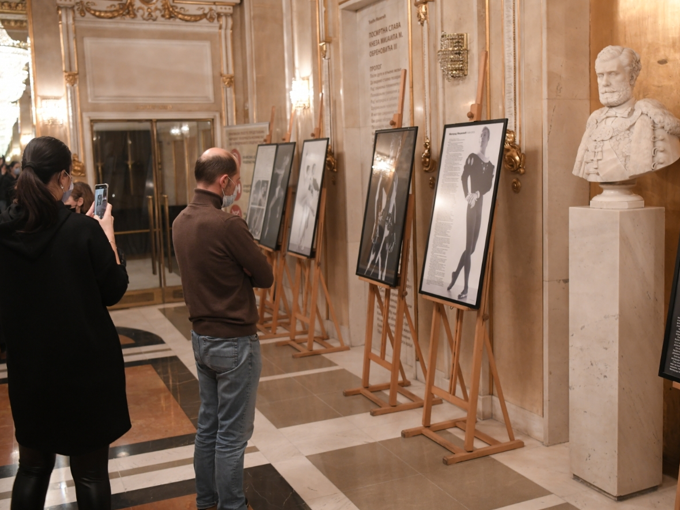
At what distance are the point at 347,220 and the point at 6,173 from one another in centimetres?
413

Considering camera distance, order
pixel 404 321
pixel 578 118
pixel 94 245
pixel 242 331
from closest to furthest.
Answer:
pixel 94 245 → pixel 242 331 → pixel 578 118 → pixel 404 321

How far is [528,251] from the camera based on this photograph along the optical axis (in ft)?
13.9

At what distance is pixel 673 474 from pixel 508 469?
2.82 ft

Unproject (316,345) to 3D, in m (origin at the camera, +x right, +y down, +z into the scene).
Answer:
(-0.21, 0.84, 6.89)

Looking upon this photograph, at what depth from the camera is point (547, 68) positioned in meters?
4.01

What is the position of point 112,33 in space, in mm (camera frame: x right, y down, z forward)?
(-2671, -2600, 8864)

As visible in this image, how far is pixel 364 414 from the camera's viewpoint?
493 centimetres

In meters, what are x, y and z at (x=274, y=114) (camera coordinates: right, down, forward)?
(-0.69, -1.47, 7.81)

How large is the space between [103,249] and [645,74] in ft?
9.37

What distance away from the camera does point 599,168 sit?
349 cm

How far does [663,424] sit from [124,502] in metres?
2.83

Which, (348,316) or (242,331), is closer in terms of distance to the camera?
(242,331)

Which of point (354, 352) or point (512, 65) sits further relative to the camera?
point (354, 352)

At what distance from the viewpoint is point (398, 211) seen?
492 centimetres

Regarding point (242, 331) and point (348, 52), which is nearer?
point (242, 331)

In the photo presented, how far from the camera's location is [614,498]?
347 centimetres

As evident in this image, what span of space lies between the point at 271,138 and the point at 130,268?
9.00 ft

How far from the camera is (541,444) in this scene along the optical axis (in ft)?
13.9

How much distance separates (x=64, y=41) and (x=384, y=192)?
5.32 m

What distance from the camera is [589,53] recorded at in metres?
4.11

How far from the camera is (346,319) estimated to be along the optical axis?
690 cm

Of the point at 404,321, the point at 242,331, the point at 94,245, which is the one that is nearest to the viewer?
the point at 94,245
